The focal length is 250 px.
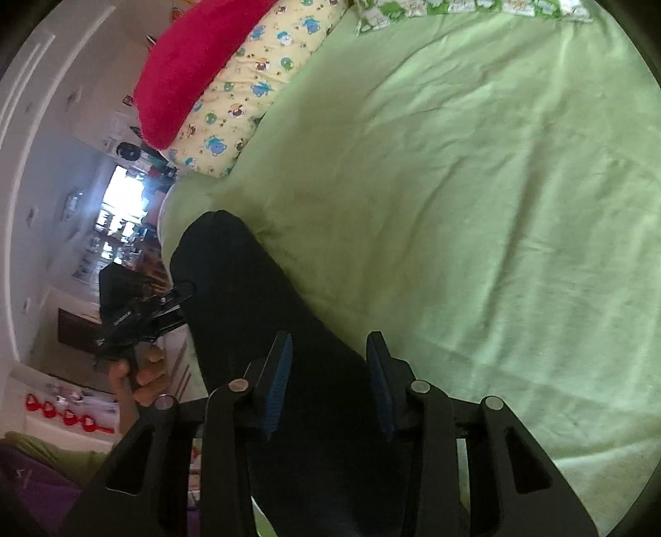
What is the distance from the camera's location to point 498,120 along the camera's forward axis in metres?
0.11

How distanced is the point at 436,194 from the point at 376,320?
0.270ft

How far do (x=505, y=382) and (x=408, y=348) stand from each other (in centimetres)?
5.5

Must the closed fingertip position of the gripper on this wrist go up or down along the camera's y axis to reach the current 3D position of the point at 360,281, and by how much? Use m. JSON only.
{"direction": "up", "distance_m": 0.030}

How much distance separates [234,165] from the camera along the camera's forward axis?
1.332 ft

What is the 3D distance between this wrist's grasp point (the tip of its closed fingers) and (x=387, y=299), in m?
0.04

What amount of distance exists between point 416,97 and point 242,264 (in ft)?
0.69

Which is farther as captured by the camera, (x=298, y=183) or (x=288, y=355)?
(x=298, y=183)

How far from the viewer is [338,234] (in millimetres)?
183

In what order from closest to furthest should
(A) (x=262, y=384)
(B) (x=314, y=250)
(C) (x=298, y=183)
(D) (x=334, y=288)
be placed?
(A) (x=262, y=384)
(D) (x=334, y=288)
(B) (x=314, y=250)
(C) (x=298, y=183)

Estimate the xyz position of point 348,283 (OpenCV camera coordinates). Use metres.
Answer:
(0.013, 0.008, 0.164)

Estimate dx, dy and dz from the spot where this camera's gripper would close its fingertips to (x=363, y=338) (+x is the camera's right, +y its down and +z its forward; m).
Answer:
(0.020, 0.002, 0.014)

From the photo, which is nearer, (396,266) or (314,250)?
(396,266)

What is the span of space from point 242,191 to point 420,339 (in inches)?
12.25

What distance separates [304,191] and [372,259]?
112mm

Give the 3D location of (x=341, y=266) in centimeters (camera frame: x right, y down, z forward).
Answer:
(0.9, -0.3, 17.2)

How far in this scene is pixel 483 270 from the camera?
109 millimetres

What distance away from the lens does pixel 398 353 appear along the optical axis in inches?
5.03

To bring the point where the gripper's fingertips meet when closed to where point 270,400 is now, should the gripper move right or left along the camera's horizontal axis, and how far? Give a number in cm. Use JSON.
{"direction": "left", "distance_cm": 2.0}

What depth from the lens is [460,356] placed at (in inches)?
4.18

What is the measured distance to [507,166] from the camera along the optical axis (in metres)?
0.11

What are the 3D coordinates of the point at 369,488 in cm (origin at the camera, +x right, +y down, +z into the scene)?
(2.1, 10.7, 9.0)

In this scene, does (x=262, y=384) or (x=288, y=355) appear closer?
(x=262, y=384)

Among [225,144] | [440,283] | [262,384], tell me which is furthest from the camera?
[225,144]

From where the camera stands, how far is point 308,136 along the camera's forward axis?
0.845 feet

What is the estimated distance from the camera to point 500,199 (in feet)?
0.35

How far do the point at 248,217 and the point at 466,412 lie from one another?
0.954 ft
